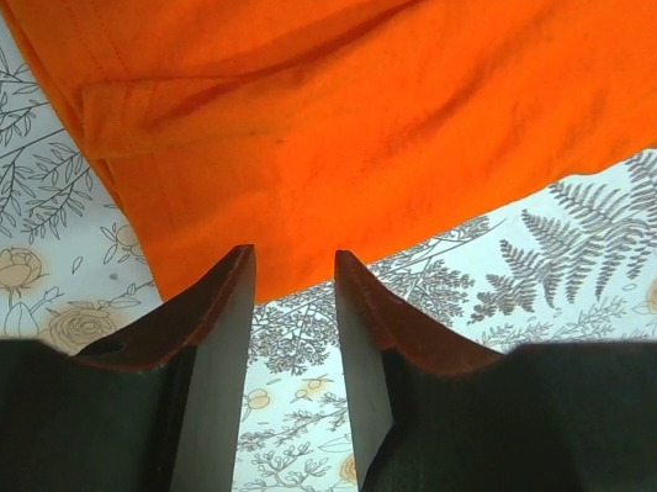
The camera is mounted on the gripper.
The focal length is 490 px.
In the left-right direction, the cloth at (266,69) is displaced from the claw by 0.9 cm left.
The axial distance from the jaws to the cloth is 5.7 cm.
